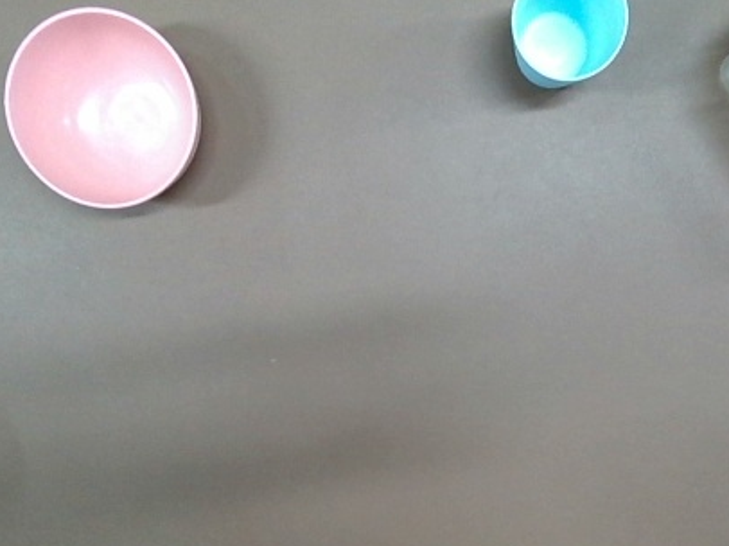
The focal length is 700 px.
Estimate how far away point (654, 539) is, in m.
0.615
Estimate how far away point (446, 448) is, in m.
0.596
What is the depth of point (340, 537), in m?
0.613
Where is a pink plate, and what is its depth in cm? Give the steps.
Location: (103, 117)
Edge pixels: (35, 174), (166, 43)
Span in pixels = sqrt((166 - 35)^2 + (174 - 43)^2) = 185 px
Physical span: about 13.6 cm
Distance from the camera = focal length * physical span / span in pixels = 700 * 13.6 / 185 = 51.5 cm
